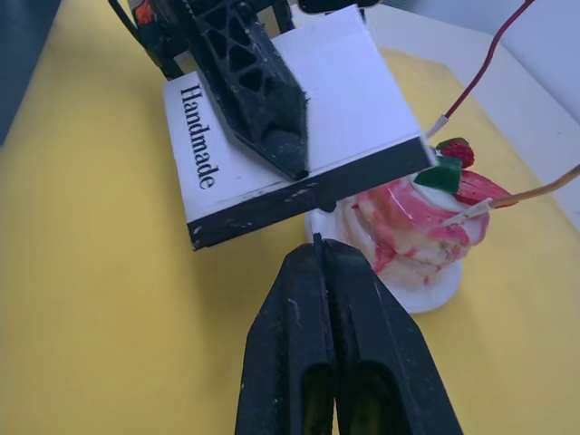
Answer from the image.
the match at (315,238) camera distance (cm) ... 10.0
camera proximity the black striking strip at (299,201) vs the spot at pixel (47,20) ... black striking strip at (299,201)
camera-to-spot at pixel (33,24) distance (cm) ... 26.0
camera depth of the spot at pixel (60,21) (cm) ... 28.0
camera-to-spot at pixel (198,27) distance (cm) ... 11.8
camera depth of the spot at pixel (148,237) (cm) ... 19.6
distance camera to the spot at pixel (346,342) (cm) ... 6.3
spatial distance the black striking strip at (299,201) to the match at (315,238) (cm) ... 2.1
